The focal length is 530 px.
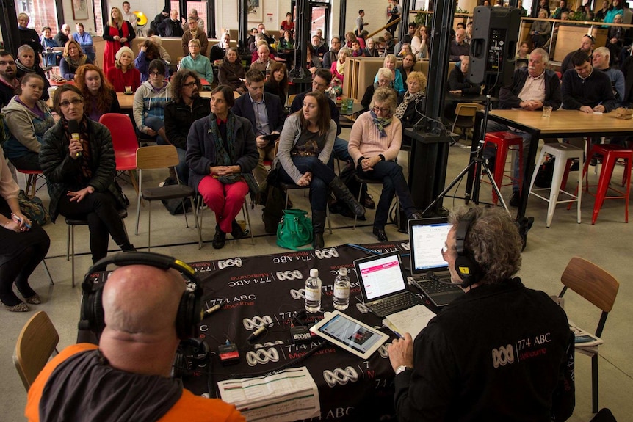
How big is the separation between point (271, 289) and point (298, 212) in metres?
1.88

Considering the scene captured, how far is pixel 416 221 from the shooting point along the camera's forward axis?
8.34 feet

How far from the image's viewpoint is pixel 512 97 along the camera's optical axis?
19.6 feet

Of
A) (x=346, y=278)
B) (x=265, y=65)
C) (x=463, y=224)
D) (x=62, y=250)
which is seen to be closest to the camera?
(x=463, y=224)

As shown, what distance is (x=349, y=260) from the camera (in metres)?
2.67

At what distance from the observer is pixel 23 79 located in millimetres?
4258

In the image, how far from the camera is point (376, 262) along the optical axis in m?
2.37

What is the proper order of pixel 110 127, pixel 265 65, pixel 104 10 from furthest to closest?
pixel 104 10, pixel 265 65, pixel 110 127

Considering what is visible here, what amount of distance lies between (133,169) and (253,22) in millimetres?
14696

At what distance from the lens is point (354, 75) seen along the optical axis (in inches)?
343

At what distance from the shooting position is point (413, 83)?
18.6 ft

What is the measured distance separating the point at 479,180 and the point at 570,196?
1.54m

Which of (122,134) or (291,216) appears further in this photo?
(122,134)

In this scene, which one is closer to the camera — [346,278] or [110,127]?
[346,278]

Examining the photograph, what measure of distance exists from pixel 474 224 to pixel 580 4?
17300 mm

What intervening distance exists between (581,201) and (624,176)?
56cm

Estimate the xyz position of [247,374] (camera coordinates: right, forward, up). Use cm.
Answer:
(-24, 184, -57)

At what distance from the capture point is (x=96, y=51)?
1319 centimetres

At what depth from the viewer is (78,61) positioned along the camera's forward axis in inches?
274

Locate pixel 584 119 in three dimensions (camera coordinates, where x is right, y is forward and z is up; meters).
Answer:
(2.68, 5.27, 0.92)

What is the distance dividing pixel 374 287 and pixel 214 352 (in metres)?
0.76

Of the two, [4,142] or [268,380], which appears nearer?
[268,380]

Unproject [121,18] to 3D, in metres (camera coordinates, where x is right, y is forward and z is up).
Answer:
(-3.55, 9.56, 3.50)
